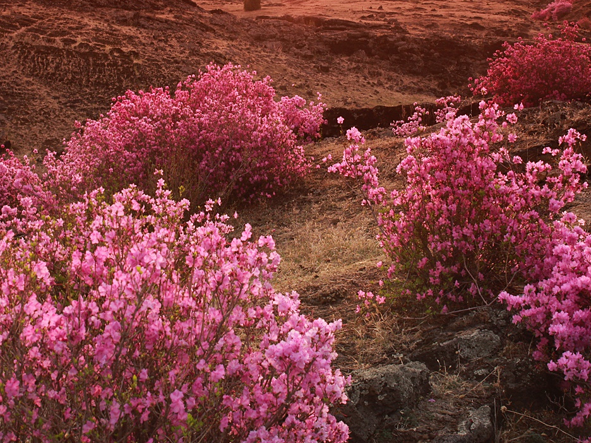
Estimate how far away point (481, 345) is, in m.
3.486
